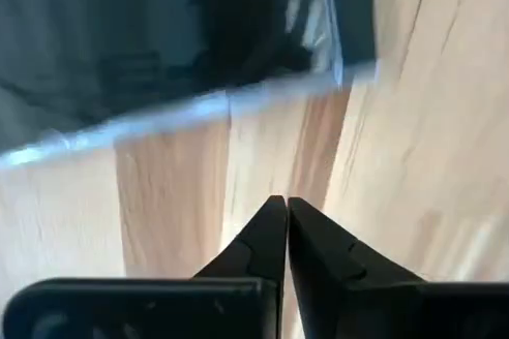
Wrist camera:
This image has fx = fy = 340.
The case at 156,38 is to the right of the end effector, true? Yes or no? No.
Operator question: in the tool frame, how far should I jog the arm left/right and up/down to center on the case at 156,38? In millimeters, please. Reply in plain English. Aligning the claw with the case at 156,38 in the gripper's own frame takes 44 mm to the left and 54 mm up.
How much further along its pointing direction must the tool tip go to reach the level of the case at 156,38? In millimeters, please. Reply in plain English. Depth-wise, along the approach, the case at 156,38 lies in front of the fingers by 19 mm.
